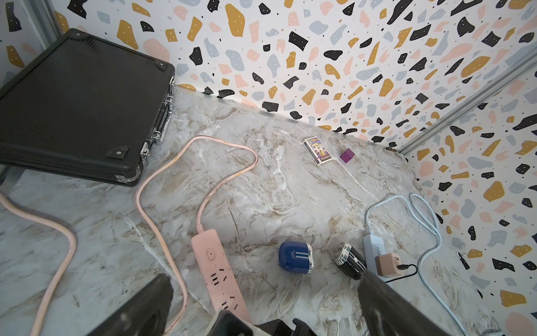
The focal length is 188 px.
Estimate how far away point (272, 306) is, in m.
0.336
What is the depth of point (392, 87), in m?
0.610
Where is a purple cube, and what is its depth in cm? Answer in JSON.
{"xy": [347, 155], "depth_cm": 62.0}
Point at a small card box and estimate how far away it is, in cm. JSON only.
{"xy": [318, 151], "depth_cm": 57.9}
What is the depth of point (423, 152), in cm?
79.4
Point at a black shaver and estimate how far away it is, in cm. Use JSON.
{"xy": [348, 262], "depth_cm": 40.7}
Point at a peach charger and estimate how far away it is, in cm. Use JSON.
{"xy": [386, 265], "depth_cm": 40.9}
